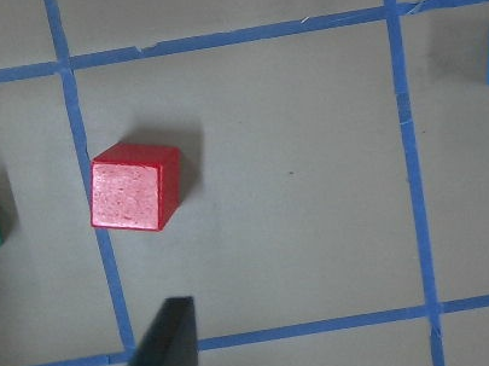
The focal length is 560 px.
The left-right offset of the red block with respect to the end effector is fourteen centimetres to the left.
The red block sits thirty-eight centimetres from the camera.
